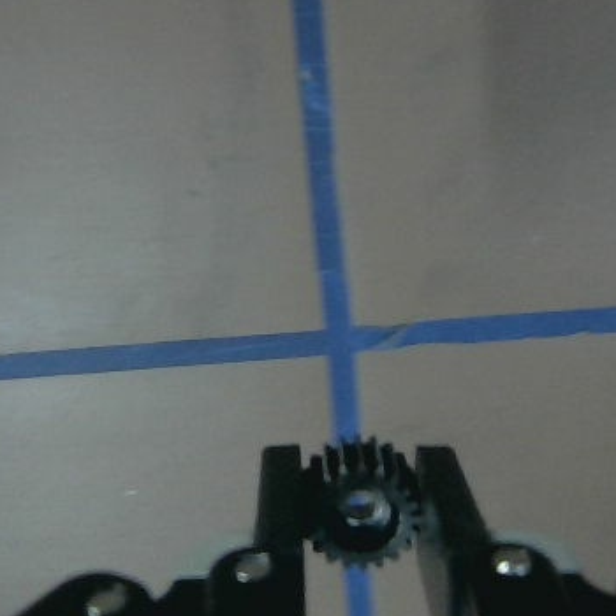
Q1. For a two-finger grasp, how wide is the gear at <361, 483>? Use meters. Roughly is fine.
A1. 0.02

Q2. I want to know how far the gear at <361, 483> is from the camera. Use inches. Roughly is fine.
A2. 5

